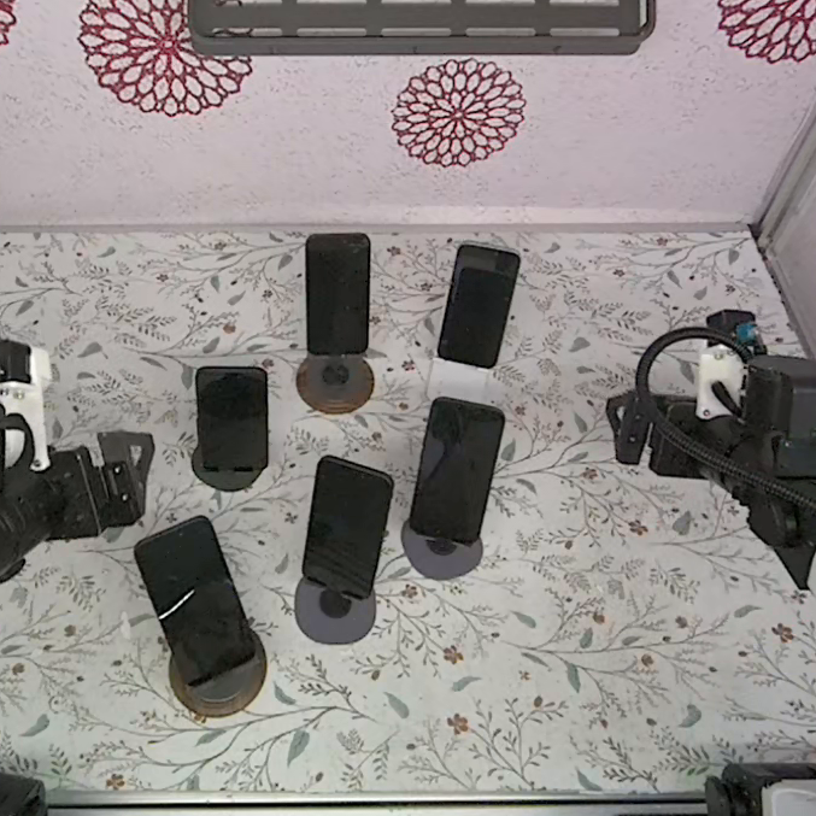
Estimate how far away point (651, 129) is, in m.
1.17
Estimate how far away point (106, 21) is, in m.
1.04
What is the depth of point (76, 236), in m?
1.24
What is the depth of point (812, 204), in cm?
120.1
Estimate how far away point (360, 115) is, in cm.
114.7
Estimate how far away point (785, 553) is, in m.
0.61
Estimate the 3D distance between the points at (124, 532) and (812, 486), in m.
0.65
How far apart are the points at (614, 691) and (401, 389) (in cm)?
39.1
